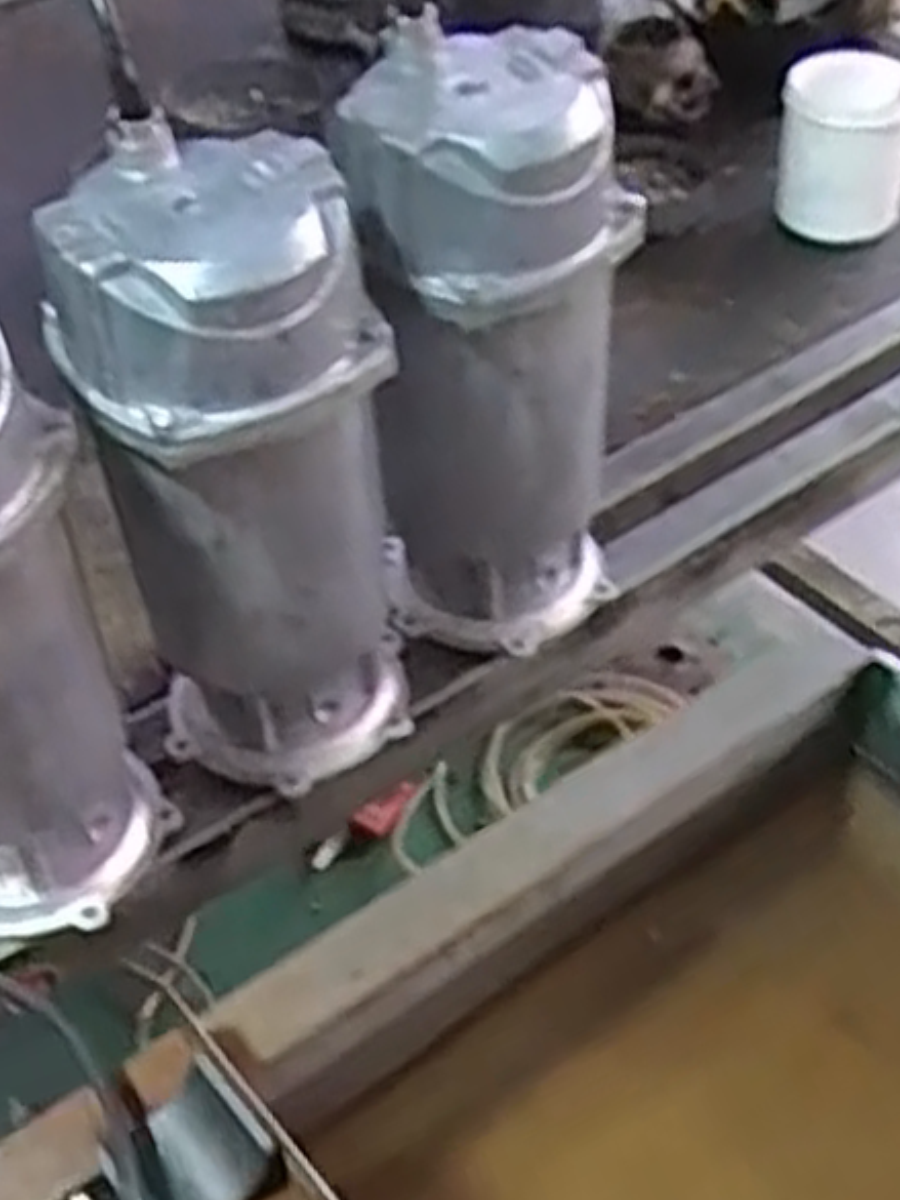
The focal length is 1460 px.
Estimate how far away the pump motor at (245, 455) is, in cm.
68.6
